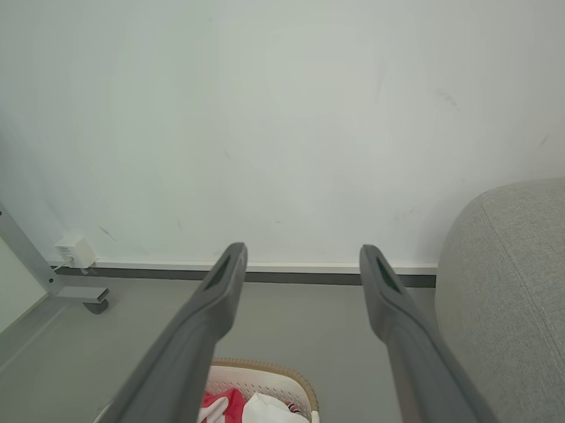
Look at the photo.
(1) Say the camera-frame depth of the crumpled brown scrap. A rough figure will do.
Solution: I can't find the crumpled brown scrap in this picture.
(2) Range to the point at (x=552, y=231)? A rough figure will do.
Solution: 26 cm
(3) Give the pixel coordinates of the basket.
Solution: (x=266, y=375)
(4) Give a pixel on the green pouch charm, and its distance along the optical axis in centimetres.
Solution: There isn't a green pouch charm in this view.
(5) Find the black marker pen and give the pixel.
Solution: The camera can't see the black marker pen from here.
